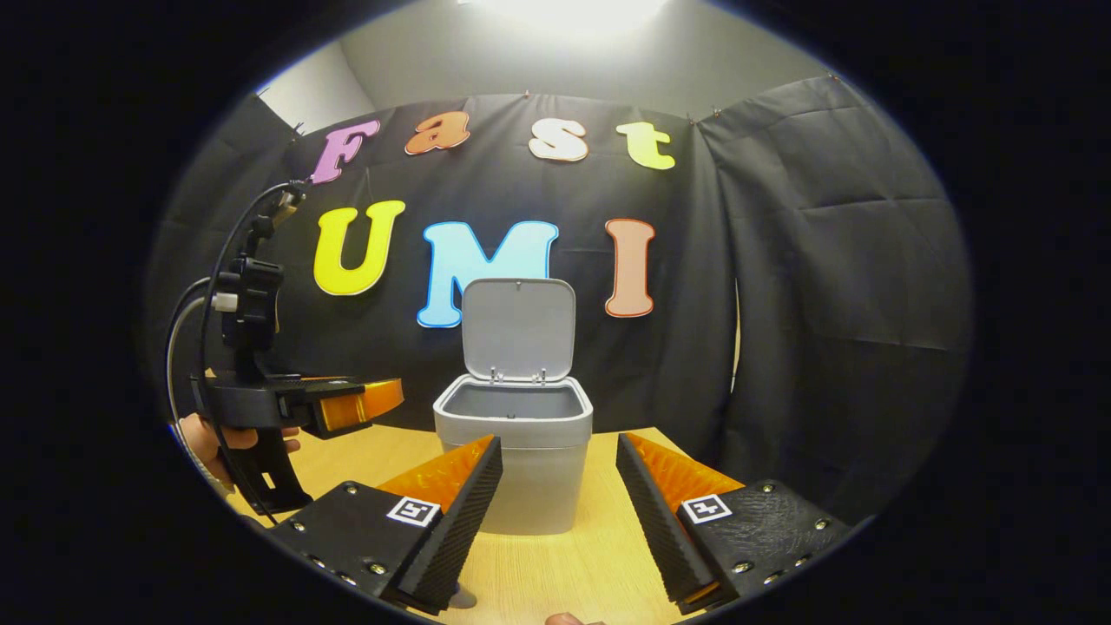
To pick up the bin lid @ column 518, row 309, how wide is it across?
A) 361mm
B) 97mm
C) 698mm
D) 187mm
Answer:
D)
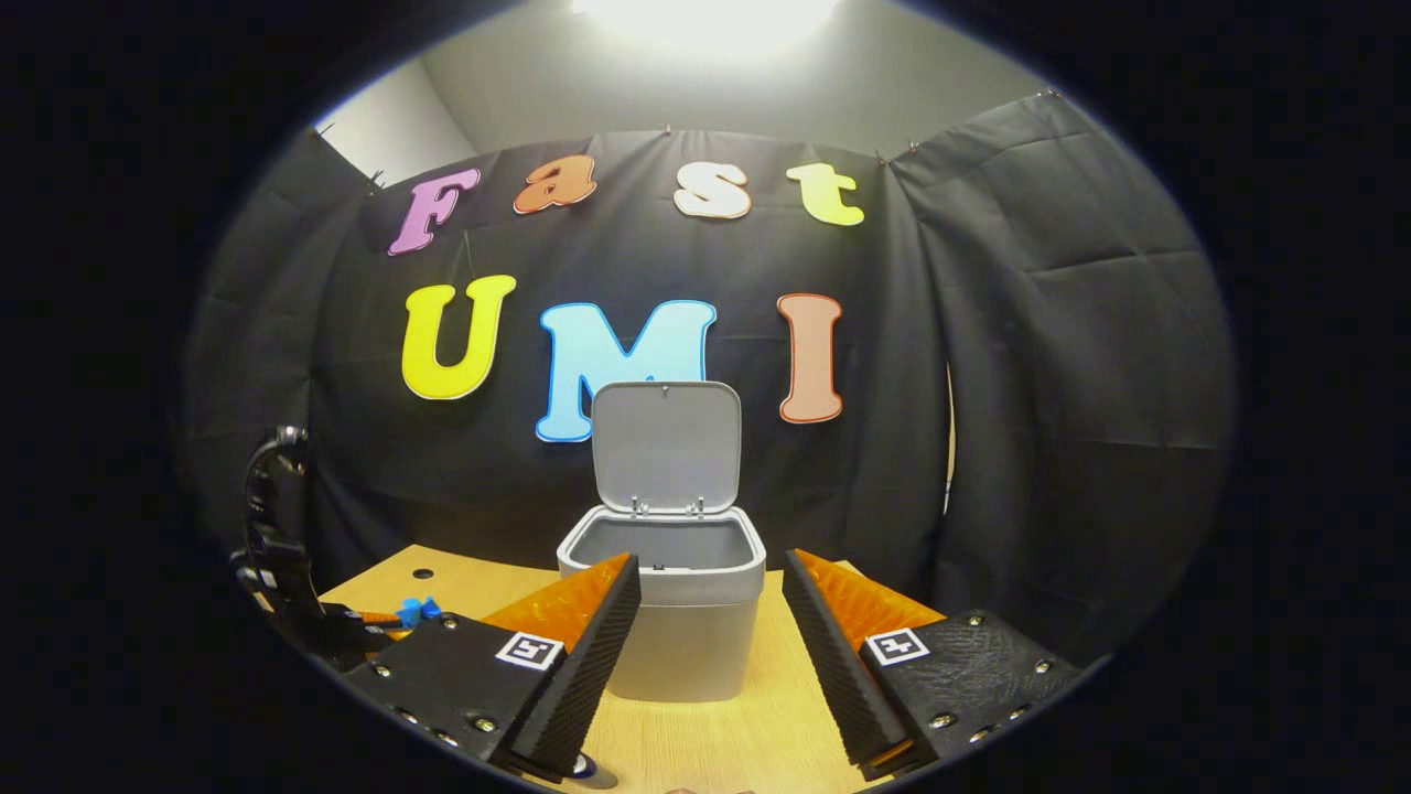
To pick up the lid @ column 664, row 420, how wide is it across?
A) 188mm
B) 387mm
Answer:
A)
